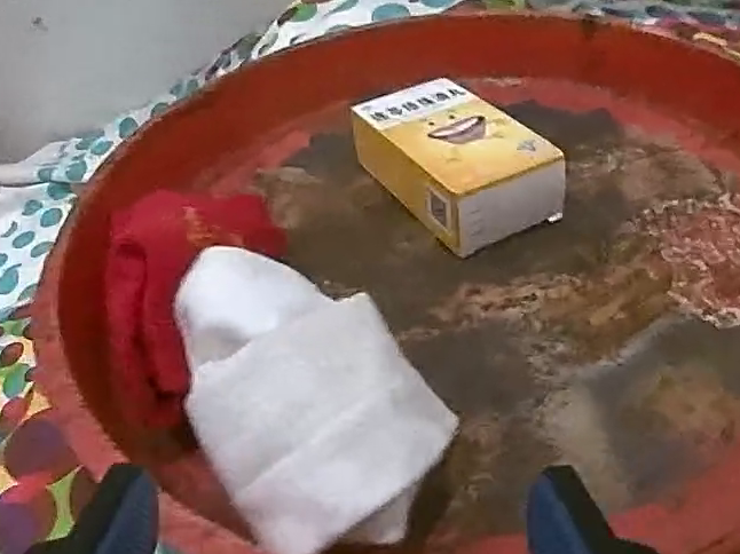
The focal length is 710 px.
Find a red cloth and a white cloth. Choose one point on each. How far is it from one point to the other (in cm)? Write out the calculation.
Red cloth: pixel (157, 235), depth ≈ 18.1 cm
White cloth: pixel (316, 426), depth ≈ 14.1 cm
Difference across the image ≈ 6.0 cm
Depth difference = 18.1 − 14.1 = 4.0 cm
Distance = √(difference across the image² + depth difference²) = √(6.0² + 4.0²) = 7.2 cm
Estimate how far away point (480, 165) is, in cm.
23.1
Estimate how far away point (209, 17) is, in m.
0.537
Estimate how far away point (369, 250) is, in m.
0.250
